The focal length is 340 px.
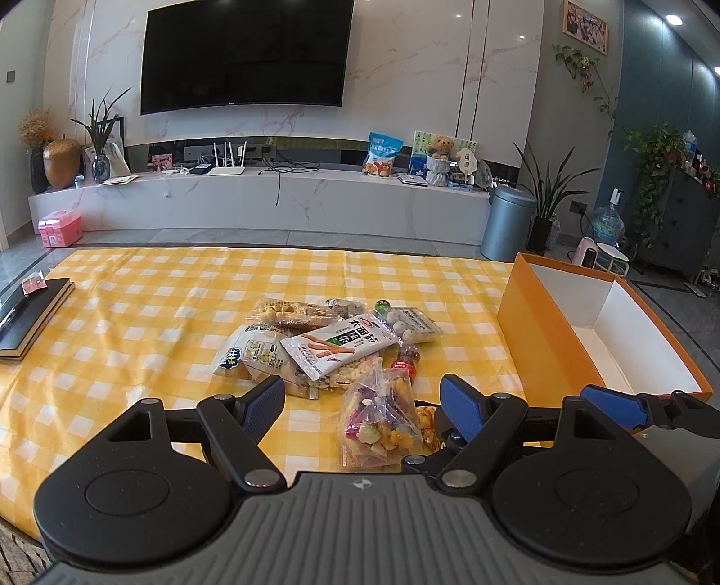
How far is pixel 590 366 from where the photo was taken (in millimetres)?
244

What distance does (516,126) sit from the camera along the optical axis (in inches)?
66.95

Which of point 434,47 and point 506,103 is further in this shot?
point 506,103

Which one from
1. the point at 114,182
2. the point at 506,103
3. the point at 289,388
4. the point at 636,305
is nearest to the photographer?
the point at 289,388

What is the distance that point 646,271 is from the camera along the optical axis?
197.2 centimetres

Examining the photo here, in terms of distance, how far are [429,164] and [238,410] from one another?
1.846 metres

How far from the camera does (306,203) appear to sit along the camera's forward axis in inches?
65.27

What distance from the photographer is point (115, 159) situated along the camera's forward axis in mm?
1489

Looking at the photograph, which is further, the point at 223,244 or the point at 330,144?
the point at 330,144

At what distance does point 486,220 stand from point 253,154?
1.368 metres

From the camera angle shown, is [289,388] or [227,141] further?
[227,141]

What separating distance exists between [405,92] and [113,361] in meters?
1.841

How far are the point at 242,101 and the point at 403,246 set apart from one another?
116.7cm

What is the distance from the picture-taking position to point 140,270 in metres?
0.515

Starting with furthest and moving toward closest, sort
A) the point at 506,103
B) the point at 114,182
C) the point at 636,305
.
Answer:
1. the point at 506,103
2. the point at 114,182
3. the point at 636,305

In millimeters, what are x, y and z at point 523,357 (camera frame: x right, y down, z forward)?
(200, 72, 375)

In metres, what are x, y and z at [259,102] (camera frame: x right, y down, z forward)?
(-0.533, -1.029, 1.485)

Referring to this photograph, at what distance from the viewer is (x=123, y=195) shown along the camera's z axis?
1492mm

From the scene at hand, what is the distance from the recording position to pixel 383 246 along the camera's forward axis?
5.545 ft

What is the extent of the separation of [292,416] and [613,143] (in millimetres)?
2598

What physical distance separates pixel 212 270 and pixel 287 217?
121.4 cm

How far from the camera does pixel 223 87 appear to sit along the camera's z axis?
1.408 meters

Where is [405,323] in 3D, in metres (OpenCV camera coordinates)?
(0.055, 0.030, 0.411)
